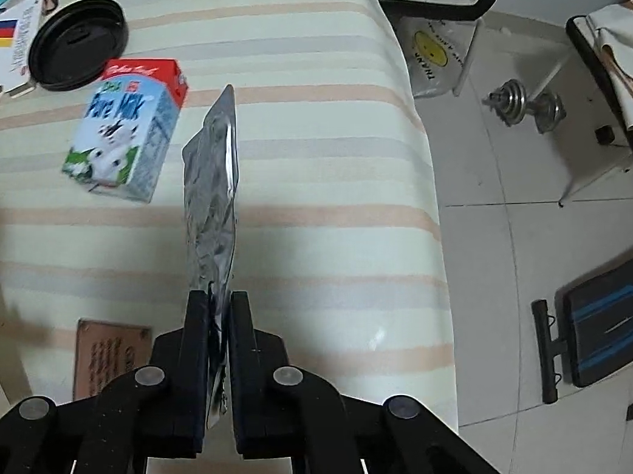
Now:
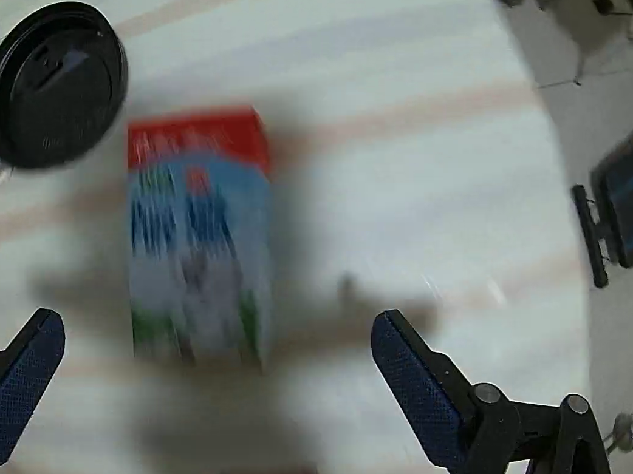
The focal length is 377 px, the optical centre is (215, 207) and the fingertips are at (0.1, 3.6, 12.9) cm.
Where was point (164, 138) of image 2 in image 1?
[125, 66]
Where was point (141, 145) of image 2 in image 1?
[112, 68]
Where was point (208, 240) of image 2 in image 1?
[125, 117]
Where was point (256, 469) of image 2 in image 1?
[109, 315]
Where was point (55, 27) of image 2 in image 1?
[93, 12]
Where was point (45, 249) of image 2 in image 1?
[39, 134]
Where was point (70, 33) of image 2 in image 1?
[101, 19]
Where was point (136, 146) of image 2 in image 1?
[110, 68]
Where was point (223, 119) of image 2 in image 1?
[159, 61]
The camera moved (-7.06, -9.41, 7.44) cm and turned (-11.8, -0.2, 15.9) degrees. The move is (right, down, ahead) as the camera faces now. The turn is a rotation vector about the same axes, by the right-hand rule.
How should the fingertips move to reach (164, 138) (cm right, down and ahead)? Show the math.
In image 1: (125, 66)
Lens distortion: too large to triangulate
Depth by eye ≈ 13.9 cm
Right of the camera = (x − centre x) × depth ÷ focal length = (164 − 215) × 13.9 ÷ 377 = -1.9 cm
Down from the camera = (y − centre y) × depth ÷ focal length = (138 − 207) × 13.9 ÷ 377 = -2.5 cm
Offset = (right, down, depth) − fingertips = (-1.9, -2.5, 13.9) − (0.1, 3.6, 12.9) = (-2.0, -6.1, 1.0) cm
Is that point where the fingertips would close? no
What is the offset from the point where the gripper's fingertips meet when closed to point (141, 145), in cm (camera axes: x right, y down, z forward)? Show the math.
In image 1: (112, 68)
Lens distortion: too large to triangulate
Depth by eye ≈ 14.1 cm
Right of the camera = (x − centre x) × depth ÷ focal length = (141 − 215) × 14.1 ÷ 377 = -2.8 cm
Down from the camera = (y − centre y) × depth ÷ focal length = (145 − 207) × 14.1 ÷ 377 = -2.3 cm
Offset = (right, down, depth) − fingertips = (-2.8, -2.3, 14.1) − (0.1, 3.6, 12.9) = (-2.9, -5.9, 1.2) cm
Is that point where the fingertips would close? no
